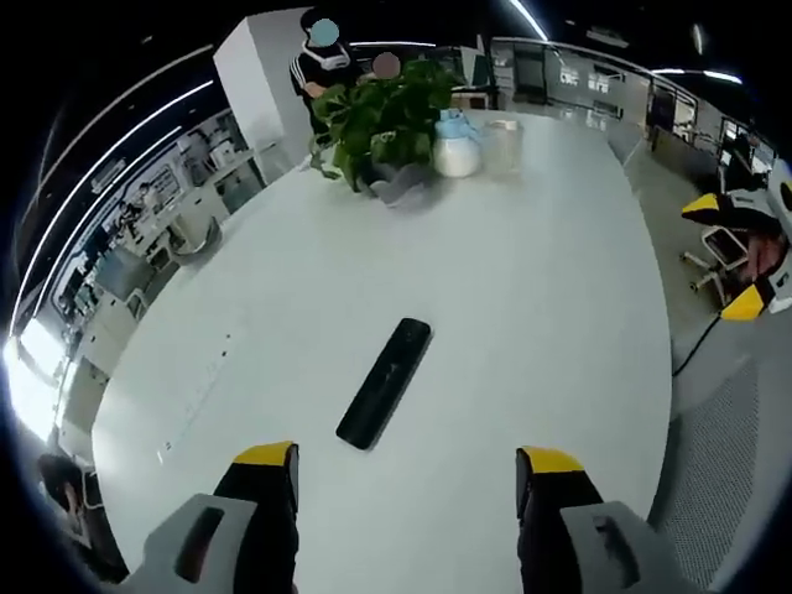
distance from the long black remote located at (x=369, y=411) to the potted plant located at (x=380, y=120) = 49.7 cm
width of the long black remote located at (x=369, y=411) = 4.1 cm
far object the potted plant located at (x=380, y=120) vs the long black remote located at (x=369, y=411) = the potted plant
